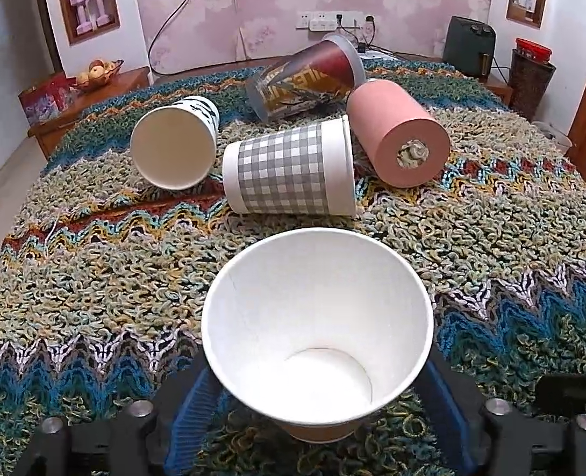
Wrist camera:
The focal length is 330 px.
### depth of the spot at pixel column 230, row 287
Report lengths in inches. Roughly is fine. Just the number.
5

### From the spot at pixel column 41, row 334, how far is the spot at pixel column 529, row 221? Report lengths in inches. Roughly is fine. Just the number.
16

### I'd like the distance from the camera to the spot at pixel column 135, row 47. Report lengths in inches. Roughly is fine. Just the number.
48

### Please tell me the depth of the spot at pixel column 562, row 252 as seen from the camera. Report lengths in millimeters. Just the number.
203

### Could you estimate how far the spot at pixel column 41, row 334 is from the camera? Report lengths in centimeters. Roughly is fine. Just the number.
18

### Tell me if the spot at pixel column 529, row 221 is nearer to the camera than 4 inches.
no

